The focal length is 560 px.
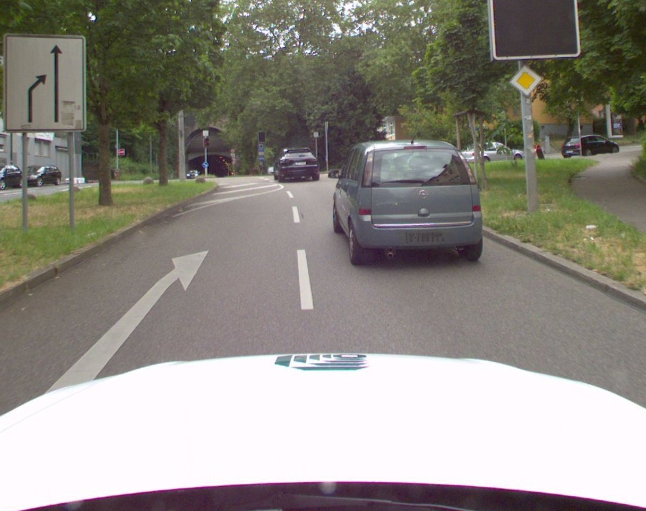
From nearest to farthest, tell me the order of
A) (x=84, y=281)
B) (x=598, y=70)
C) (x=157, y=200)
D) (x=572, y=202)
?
1. (x=84, y=281)
2. (x=598, y=70)
3. (x=572, y=202)
4. (x=157, y=200)

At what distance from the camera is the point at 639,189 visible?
45.4ft

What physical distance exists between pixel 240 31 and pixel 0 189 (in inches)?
991

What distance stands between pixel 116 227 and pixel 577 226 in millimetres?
7476

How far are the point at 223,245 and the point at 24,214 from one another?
7.29 m

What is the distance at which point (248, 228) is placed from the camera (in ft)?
34.8

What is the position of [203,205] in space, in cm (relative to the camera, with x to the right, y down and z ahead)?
(-330, -139, 1530)

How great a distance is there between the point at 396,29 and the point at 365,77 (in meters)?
4.63

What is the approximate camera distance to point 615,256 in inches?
251

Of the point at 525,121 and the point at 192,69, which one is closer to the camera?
the point at 192,69

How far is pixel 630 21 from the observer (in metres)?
9.89

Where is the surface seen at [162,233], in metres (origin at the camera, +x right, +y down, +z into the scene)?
(-2.90, -0.41, 10.11)

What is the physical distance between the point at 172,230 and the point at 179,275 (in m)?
3.78

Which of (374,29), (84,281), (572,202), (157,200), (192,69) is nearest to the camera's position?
(84,281)

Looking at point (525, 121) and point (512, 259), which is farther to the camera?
point (525, 121)

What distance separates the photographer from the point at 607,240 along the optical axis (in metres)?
7.36

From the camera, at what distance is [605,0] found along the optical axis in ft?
32.8

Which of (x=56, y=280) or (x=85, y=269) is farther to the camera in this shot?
(x=85, y=269)

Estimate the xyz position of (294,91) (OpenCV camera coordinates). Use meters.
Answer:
(-2.58, -14.37, 48.15)

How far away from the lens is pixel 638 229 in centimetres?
875

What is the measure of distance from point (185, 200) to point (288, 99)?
3552 cm

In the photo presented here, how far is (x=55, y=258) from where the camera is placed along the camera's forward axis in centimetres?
743

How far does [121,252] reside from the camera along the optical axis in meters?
8.54
